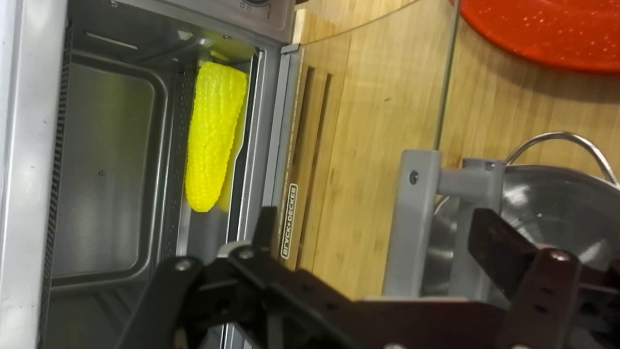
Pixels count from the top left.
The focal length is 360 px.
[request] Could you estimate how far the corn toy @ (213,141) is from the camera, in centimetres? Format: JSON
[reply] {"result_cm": 36.1}
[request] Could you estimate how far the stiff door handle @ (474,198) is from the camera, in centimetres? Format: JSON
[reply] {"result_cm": 18.7}
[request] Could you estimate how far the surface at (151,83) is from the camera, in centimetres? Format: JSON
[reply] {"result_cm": 48.9}
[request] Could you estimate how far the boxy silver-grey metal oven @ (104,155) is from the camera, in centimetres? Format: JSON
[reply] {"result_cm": 46.8}
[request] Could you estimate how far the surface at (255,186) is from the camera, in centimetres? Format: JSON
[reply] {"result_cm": 33.3}
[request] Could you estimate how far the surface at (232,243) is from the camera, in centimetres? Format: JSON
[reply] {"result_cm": 32.6}
